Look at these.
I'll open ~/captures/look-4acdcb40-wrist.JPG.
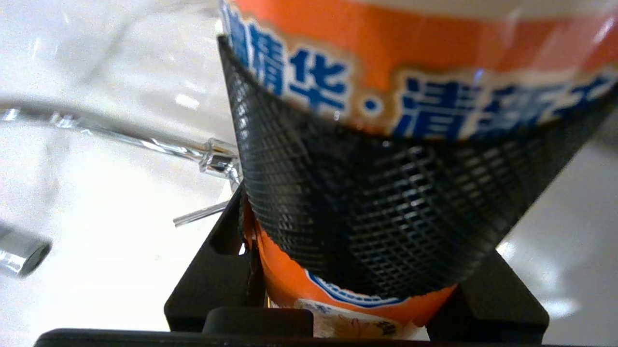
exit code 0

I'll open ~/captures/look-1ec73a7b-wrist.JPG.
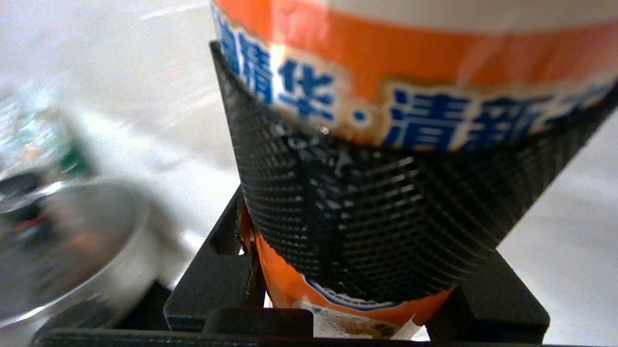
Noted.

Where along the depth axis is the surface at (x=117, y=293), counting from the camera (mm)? 415 mm
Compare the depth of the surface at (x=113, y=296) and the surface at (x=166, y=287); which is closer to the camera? the surface at (x=113, y=296)
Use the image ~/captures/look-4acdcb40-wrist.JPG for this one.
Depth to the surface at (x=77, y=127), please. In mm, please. 380 mm
